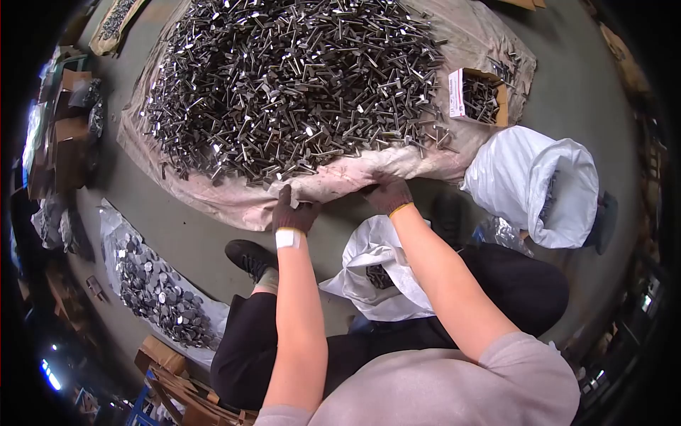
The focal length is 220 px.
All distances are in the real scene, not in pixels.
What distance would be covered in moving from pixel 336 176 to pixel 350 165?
4.1cm

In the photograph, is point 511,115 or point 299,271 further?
point 511,115

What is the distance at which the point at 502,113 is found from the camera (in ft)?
1.38

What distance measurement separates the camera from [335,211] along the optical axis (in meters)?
0.54

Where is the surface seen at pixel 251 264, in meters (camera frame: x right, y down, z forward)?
(-0.255, 0.133, 0.550)

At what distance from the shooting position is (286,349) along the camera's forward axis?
27.1 centimetres

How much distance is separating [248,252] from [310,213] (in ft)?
0.77

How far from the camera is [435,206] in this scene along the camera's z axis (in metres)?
0.55

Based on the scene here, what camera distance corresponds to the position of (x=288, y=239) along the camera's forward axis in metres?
0.40

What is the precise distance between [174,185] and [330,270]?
1.888 feet

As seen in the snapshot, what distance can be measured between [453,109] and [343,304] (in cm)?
66.4

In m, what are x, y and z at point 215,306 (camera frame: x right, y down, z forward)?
(-0.516, 0.360, 0.703)

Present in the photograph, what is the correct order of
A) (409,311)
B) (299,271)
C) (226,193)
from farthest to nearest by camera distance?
(226,193) > (409,311) > (299,271)

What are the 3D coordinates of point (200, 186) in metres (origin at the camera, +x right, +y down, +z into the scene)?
(-0.429, -0.091, 0.542)

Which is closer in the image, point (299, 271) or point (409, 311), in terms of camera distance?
point (299, 271)

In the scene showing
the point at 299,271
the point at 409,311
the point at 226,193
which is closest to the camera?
the point at 299,271

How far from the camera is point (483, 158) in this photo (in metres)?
0.47

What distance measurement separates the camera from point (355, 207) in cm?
53.9

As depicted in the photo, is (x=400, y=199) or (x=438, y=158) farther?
(x=438, y=158)

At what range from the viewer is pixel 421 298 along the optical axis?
0.39 m

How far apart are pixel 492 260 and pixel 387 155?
1.094 feet

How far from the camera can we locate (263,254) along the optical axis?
22.39 inches

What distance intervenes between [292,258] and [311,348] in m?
0.17
